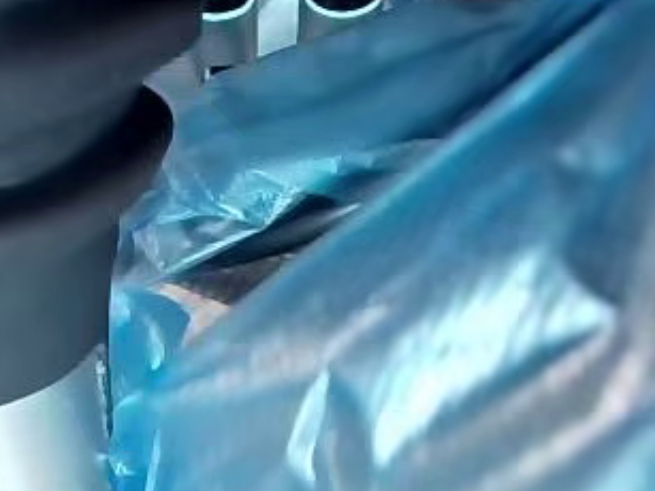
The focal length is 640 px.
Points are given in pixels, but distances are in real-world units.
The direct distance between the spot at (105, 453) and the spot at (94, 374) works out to 0.7 in.
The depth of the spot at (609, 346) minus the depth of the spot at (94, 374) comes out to 2.8 in.
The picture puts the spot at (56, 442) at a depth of 2.7 in.
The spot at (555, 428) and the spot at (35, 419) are 4.2 in apart.
